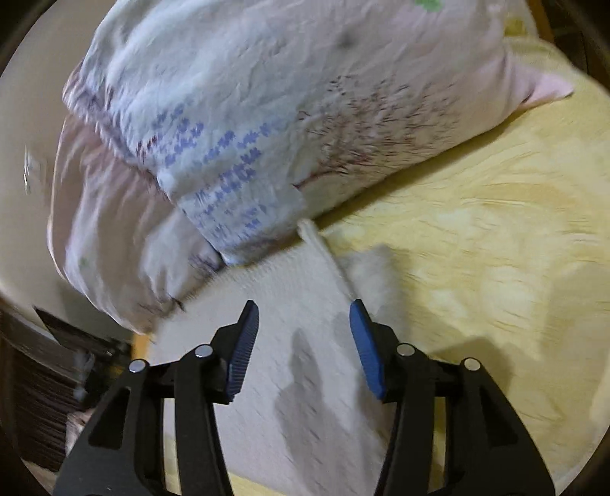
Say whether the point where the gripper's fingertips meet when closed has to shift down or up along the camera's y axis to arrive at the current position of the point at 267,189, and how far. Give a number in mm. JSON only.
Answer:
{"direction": "up", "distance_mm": 86}

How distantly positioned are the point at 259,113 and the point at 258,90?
1.8 cm

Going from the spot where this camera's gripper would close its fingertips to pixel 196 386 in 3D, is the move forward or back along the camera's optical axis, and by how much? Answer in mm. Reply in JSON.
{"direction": "back", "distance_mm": 71}

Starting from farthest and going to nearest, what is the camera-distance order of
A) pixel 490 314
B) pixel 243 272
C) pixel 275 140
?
1. pixel 243 272
2. pixel 275 140
3. pixel 490 314

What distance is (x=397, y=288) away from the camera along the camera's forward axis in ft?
0.522

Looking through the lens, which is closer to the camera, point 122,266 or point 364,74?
point 364,74

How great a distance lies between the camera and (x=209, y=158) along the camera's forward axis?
0.179 metres

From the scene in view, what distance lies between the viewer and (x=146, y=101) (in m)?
0.150

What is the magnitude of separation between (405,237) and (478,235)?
60 millimetres

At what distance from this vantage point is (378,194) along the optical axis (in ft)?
0.681

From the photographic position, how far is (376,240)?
0.192m

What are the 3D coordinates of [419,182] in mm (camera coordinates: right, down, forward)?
(100, -55, 181)

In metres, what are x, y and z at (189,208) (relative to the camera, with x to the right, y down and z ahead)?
(-0.122, -0.040, 0.230)

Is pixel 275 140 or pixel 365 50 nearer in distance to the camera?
pixel 365 50

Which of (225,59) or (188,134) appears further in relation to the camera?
(188,134)

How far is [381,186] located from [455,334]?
0.145m

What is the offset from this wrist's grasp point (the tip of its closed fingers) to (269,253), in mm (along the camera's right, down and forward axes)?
(-39, -29, 133)

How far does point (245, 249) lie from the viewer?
26.2cm

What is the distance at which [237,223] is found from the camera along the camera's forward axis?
23.0 cm

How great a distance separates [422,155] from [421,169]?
2.3 centimetres

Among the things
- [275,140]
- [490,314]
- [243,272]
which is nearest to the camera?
[490,314]

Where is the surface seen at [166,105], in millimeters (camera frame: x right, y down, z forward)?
(-116, -119, 149)

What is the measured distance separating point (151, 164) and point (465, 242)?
29.6cm

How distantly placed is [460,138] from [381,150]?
7.2 centimetres

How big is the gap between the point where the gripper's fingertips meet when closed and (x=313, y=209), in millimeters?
110

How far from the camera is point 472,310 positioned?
0.116 meters

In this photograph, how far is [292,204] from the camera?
0.213 meters
